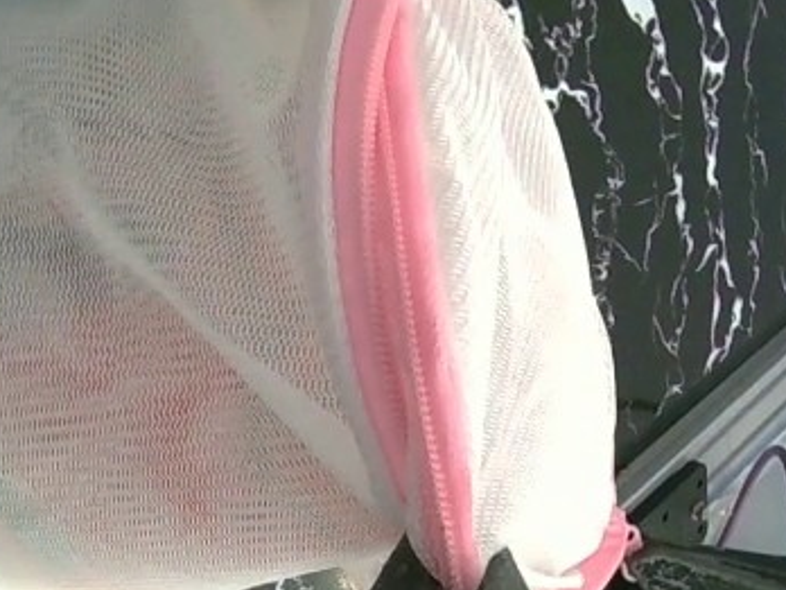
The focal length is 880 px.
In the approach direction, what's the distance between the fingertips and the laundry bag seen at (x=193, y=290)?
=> 1.1 inches
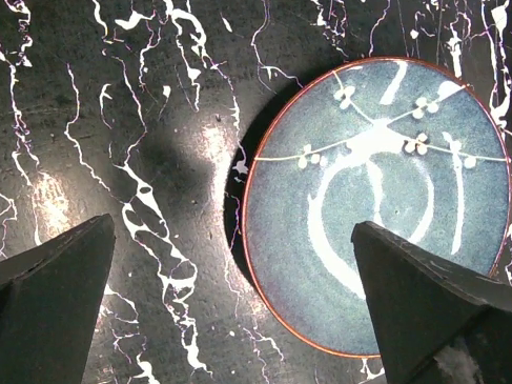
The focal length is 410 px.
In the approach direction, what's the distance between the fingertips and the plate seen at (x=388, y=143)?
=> 5.1 inches
